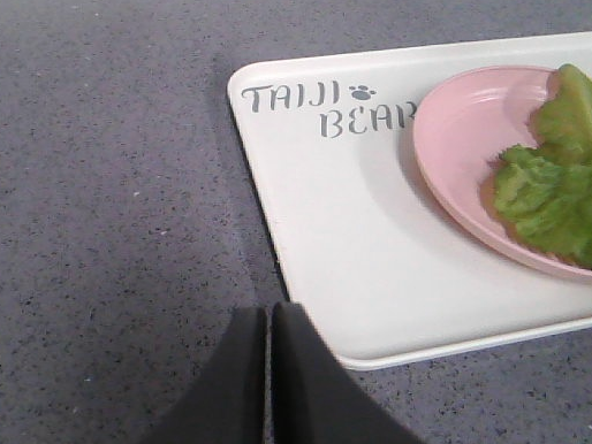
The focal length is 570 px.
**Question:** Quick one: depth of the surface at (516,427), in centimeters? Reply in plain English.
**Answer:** The distance from the camera to the surface at (516,427) is 29.6 cm.

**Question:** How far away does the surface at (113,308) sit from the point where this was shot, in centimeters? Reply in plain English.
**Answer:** In this image, the depth of the surface at (113,308) is roughly 31.2 cm.

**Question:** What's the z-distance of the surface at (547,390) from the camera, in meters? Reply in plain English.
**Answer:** Measured from the camera, the surface at (547,390) is 0.310 m away.

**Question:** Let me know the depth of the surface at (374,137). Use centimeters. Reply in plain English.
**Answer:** Looking through the camera, the surface at (374,137) is about 42.1 cm away.

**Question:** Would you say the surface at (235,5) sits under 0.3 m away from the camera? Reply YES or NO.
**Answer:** NO.

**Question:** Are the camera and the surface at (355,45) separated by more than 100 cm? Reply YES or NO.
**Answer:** NO.

